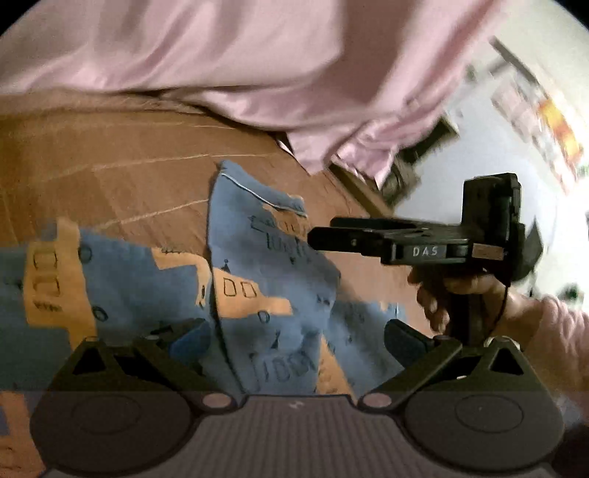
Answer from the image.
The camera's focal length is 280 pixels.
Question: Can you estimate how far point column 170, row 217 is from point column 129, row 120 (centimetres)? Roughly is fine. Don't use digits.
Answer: Fifteen centimetres

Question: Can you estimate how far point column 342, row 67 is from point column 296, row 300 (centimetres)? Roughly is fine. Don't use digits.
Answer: Thirty-six centimetres

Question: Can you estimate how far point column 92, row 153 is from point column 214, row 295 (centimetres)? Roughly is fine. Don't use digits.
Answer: Seventeen centimetres

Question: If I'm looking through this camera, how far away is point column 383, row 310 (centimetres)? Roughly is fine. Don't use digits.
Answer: Thirty-seven centimetres

